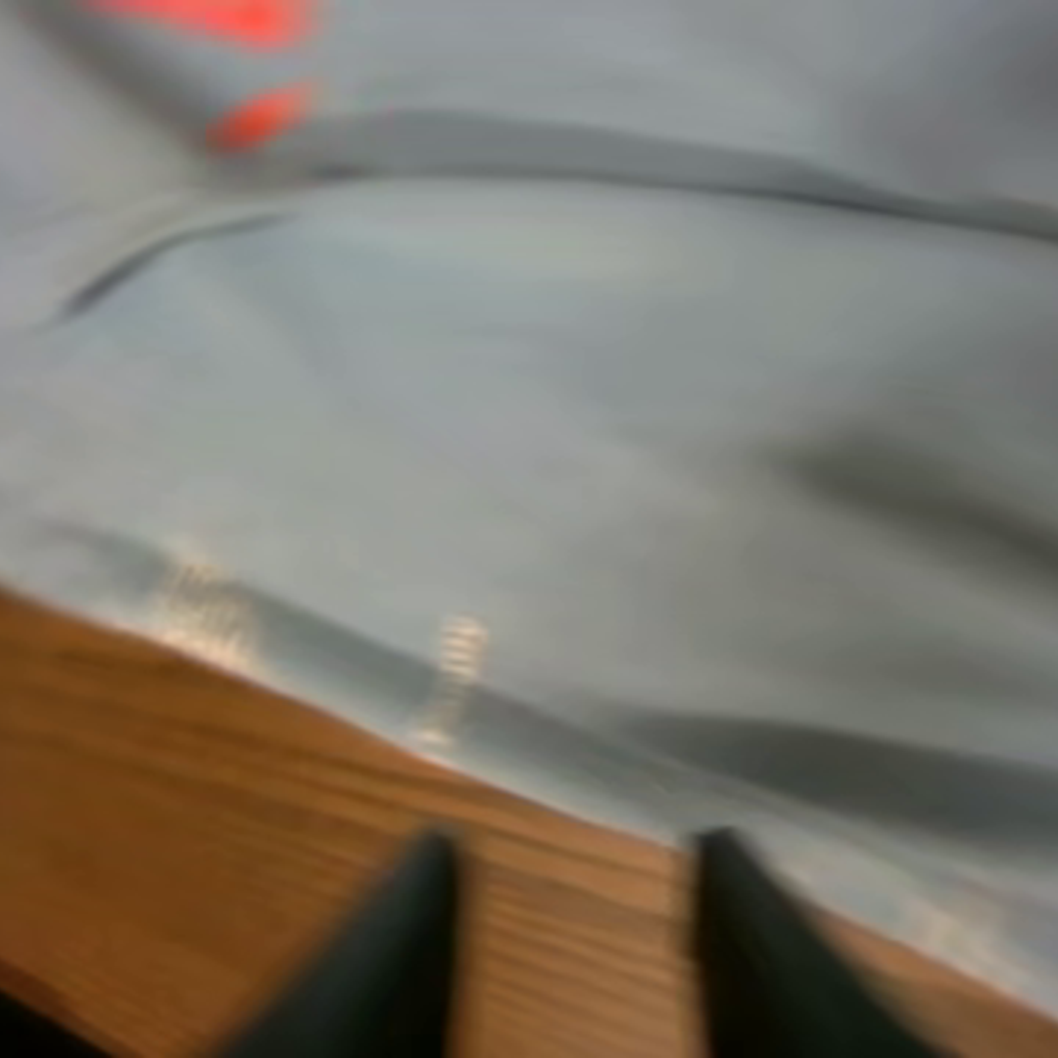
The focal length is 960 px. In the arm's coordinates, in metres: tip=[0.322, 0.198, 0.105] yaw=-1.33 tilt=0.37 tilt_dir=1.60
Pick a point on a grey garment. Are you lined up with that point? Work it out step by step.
Grey garment: pixel (800, 412)
Going straight down, the gripper lands at: (775, 521)
Error right in the picture: about 0.003 m
Error up in the picture: about 0.023 m
Picture right, in the arm's axes = (cos(yaw), sin(yaw)) = (cos(-1.33), sin(-1.33)) = (0.238, -0.971)
Picture up, in the arm's axes = (-sin(yaw), cos(yaw)) = (0.971, 0.238)
Move = error right * picture right + error up * picture up = 0.003 * (0.238, -0.971) + 0.023 * (0.971, 0.238) = (0.023, 0.003) m
Goal = tip + move = (0.322, 0.198) + (0.023, 0.003) = (0.345, 0.201) m
Length of the move = sqrt(0.023^2 + 0.003^2) = 0.023 m
Lined up (within 0.02 m)? 0.023 >= 0.02, so no
